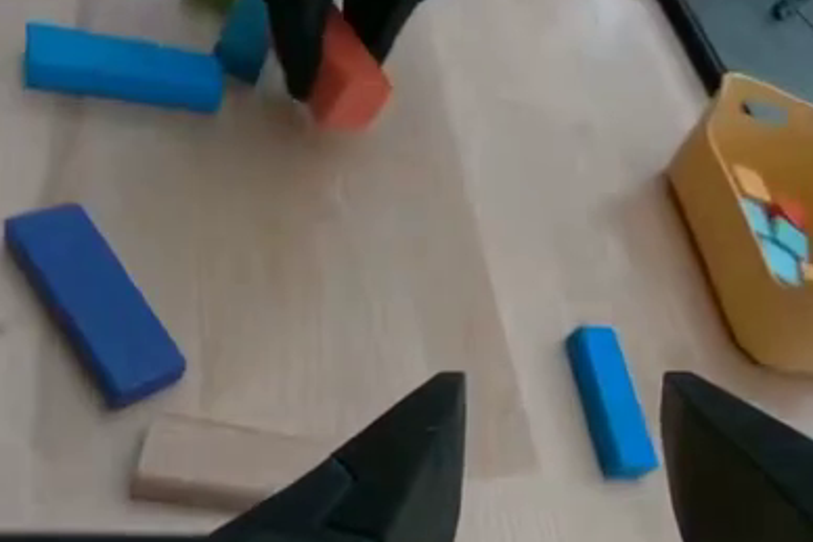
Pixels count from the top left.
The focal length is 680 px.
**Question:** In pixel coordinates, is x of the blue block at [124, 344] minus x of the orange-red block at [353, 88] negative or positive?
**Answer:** negative

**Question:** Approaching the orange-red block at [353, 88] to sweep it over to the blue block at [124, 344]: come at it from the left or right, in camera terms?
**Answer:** right

